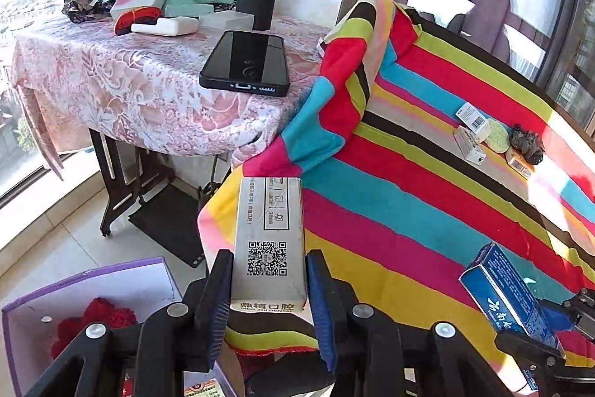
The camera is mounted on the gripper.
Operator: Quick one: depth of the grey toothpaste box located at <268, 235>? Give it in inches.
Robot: 4.7 in.
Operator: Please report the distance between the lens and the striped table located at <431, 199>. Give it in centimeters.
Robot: Roughly 26.6 cm.
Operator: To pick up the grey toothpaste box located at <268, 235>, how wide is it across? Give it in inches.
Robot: I'd estimate 1.2 in.
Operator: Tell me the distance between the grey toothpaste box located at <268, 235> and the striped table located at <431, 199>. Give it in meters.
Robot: They're about 0.229 m apart.
